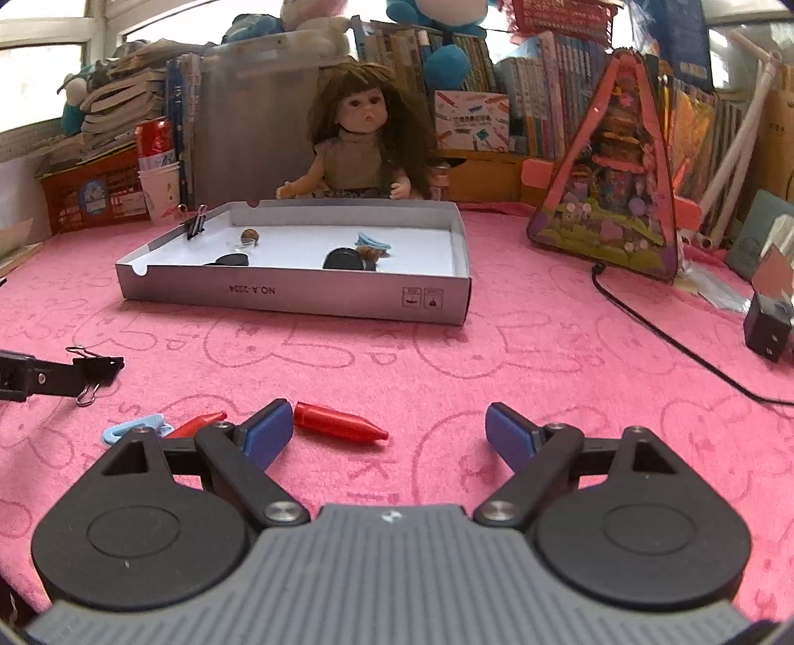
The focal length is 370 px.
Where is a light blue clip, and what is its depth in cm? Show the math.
Location: (365, 240)
Endpoints: (358, 239), (391, 247)
Apparent span = √((391 - 358)² + (247 - 239)²) = 34 px
Real span ≈ 3.5 cm
Depth = focal length × real span / apparent span = 370 × 3.5 / 34 = 38.1 cm
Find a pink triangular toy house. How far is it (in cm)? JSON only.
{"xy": [608, 207], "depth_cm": 34.8}
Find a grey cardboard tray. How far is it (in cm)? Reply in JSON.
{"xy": [423, 283], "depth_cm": 23.7}
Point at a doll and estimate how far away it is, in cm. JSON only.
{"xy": [373, 142], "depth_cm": 46.2}
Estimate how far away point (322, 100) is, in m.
0.429
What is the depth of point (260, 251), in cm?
37.0
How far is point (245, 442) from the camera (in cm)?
9.7
